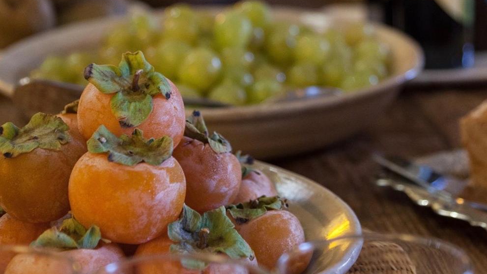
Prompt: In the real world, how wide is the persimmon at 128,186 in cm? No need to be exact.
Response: 6cm

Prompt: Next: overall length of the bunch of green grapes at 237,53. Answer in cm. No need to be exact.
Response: 29cm

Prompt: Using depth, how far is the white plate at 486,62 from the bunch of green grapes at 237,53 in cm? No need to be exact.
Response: 28cm

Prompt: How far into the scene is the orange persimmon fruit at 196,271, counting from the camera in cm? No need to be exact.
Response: 63cm

